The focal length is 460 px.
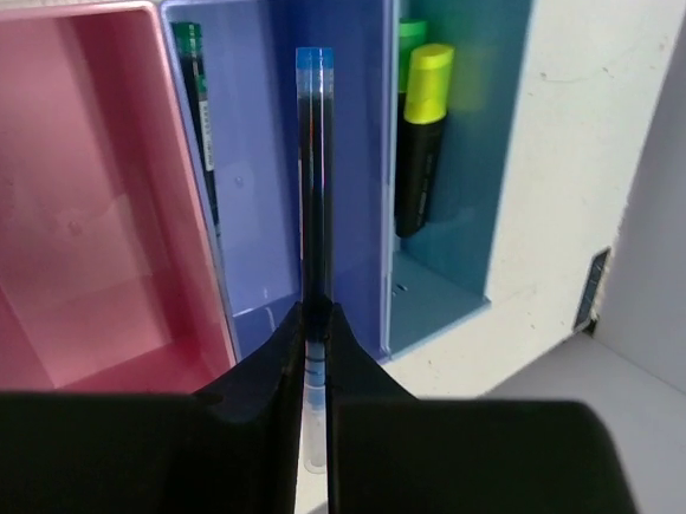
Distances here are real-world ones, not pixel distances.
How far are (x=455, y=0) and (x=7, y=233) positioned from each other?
0.706 ft

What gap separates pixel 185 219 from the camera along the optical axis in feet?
0.523

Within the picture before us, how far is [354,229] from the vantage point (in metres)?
0.214

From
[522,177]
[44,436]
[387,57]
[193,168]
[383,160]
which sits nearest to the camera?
[44,436]

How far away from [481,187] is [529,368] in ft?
1.387

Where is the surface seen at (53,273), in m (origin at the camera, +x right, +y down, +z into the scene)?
(-0.122, 0.007, 0.193)

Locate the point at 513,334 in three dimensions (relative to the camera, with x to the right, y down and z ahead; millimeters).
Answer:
(173, 79, 470)

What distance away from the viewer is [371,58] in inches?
6.42

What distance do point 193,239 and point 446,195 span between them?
155 mm

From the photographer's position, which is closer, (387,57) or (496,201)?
(387,57)

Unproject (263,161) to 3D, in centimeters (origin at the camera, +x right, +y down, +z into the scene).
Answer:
(-3.9, -4.7, 22.5)

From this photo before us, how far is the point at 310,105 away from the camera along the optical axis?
0.406 ft

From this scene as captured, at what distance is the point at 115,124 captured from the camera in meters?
0.180

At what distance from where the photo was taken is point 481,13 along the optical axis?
8.03 inches

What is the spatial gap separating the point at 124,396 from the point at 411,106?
21.5cm

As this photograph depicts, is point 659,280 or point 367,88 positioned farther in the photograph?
point 659,280

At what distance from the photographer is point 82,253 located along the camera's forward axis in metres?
0.196

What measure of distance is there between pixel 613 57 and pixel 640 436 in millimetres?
398

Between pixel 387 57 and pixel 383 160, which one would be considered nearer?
pixel 387 57

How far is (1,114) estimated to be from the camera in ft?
0.523

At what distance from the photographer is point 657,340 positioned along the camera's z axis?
55.0 cm

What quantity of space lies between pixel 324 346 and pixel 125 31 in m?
0.111

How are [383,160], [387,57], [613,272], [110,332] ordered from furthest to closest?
[613,272]
[110,332]
[383,160]
[387,57]
